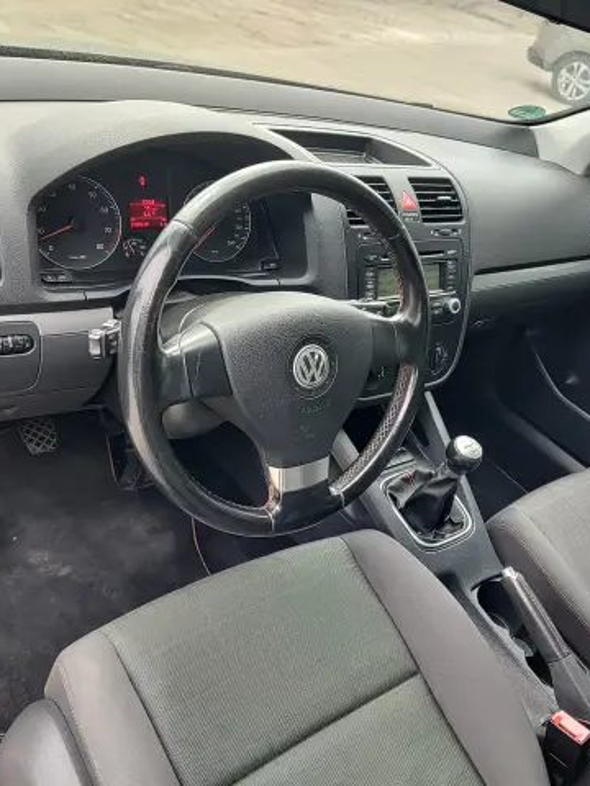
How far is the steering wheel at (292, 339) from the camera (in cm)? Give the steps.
Edge pixels: (273, 162), (273, 537)
Actual size ≈ 38.3 cm
Size in the image = 537 - 162 = 375 px
Focal length ≈ 700 px
Depth = focal length × actual size / size in the image = 700 × 38.3 / 375 = 71.5 cm
